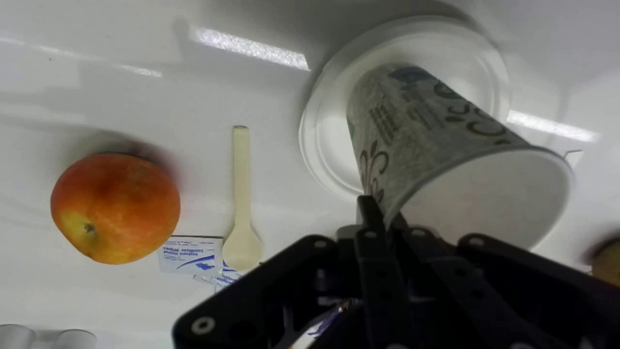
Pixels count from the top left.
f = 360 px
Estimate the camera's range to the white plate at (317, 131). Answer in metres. 0.252 metres.
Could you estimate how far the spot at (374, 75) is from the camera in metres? 0.217 metres.
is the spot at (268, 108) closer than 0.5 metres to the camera Yes.
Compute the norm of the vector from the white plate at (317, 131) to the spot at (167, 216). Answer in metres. 0.118 metres.
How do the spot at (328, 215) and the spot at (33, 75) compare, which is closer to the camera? The spot at (33, 75).
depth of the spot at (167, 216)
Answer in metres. 0.241 metres.
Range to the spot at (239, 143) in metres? 0.260 metres.
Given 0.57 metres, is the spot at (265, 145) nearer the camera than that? Yes.
